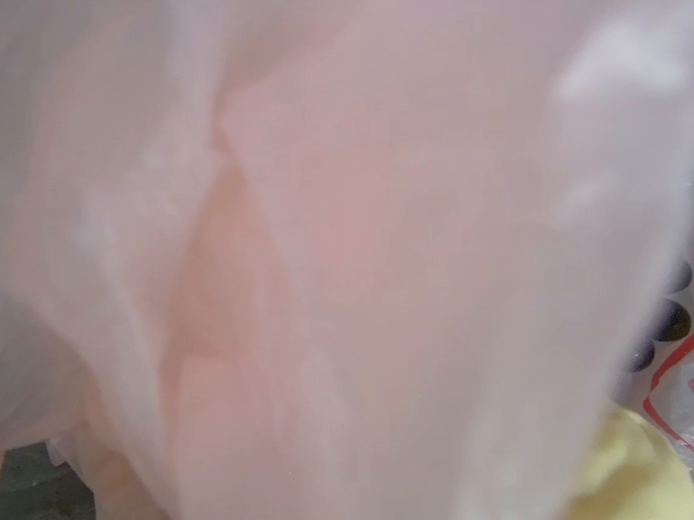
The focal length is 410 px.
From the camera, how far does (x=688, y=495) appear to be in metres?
0.13

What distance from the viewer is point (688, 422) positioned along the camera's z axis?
17.8 cm

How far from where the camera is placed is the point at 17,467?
92 millimetres

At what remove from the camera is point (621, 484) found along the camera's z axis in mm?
128

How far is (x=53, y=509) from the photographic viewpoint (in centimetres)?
9.6
